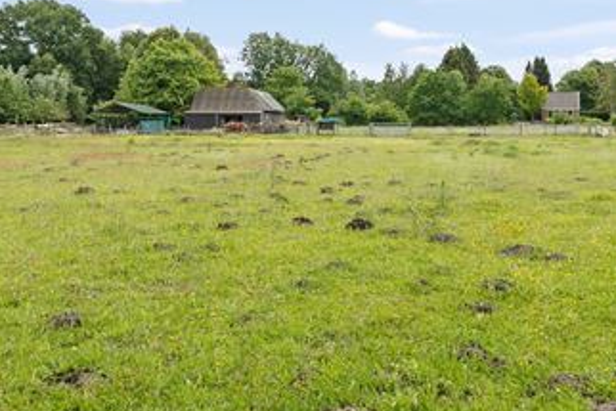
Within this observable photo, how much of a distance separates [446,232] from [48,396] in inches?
269

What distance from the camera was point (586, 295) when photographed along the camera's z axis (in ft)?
22.1

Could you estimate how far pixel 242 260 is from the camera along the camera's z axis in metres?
8.84

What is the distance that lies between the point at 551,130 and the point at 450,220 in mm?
41783

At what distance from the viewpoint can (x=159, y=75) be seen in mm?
75778

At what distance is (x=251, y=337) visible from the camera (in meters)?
5.98

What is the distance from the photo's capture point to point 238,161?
1033 inches

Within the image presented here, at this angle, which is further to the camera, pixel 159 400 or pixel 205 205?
pixel 205 205

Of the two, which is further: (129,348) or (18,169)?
(18,169)

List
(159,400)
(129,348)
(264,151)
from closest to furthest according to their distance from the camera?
1. (159,400)
2. (129,348)
3. (264,151)

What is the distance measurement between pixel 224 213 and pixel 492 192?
6.59m

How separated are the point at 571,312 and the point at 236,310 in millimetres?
3461

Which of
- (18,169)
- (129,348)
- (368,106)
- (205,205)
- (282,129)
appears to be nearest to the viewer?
(129,348)

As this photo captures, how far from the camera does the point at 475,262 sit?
8331 mm

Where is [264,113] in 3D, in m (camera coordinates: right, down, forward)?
(-4.49, -10.54, 69.15)

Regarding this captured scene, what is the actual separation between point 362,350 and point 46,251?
5.97 metres

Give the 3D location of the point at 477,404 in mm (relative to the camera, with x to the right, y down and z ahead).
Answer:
(1234, 1395, 4497)

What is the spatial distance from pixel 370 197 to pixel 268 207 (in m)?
2.48

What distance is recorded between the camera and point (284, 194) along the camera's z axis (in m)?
15.3

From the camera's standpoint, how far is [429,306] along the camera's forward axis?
21.8 ft

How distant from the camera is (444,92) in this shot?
241 feet

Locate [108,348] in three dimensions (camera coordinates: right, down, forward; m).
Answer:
(-1.70, 1.21, 5.87)

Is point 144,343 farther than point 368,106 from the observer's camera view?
No
